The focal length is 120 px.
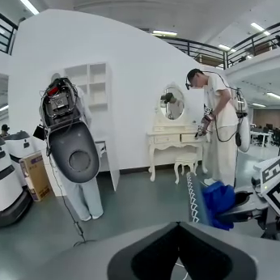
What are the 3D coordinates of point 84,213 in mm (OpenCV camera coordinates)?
(-624, 725, 1148)

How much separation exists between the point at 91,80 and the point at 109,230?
202.3cm

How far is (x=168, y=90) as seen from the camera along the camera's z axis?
6.598 feet

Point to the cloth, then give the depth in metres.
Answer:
(219, 201), 0.195 metres

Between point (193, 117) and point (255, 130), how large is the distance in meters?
4.150

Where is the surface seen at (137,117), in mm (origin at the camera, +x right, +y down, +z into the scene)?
(-51, -377, 2076)

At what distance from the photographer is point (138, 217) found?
1.106 m

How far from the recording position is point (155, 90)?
2.015 metres

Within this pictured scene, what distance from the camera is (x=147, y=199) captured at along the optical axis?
4.528 feet

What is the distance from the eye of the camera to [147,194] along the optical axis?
148.2 cm

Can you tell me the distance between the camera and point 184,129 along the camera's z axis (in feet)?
6.554

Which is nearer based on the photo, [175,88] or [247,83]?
[175,88]

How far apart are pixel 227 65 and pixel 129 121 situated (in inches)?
151.96

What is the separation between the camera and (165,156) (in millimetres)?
2214

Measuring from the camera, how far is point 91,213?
1.169 meters

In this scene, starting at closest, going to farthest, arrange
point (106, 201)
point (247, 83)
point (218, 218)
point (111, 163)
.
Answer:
point (218, 218)
point (106, 201)
point (111, 163)
point (247, 83)

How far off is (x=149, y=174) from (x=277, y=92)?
5.911 m

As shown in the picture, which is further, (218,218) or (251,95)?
(251,95)
